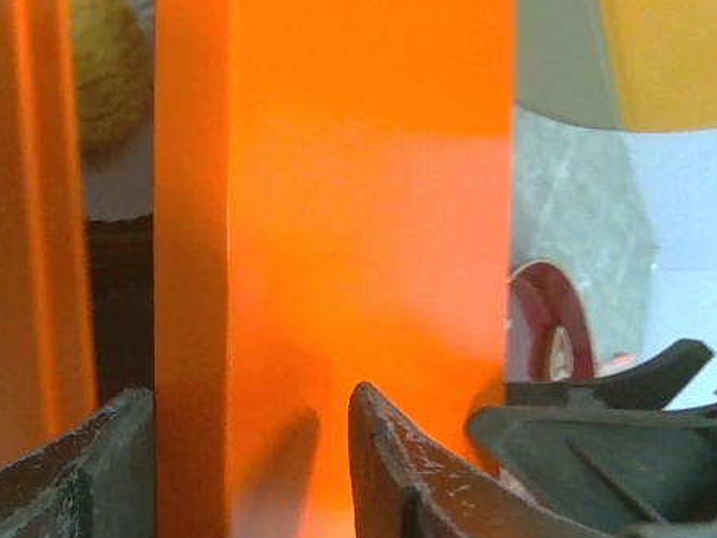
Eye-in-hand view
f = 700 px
- What depth would a depth sensor at the camera report for pixel (366, 173)? Give it in cm.
- About 16.9 centimeters
- What distance is pixel (635, 496) from the camera at? Give it in cm.
- About 25.0 centimeters
- Is pixel (460, 529) nearer to the camera than pixel (81, 379), or the other way round?
- Pixel (460, 529)
- From where this photo was taken, how far away is pixel (226, 339)? Give it in cm.
- About 12.1 centimeters
- Please verify whether the lens is less than 6 centimeters from pixel (271, 306). Yes or no?
- No
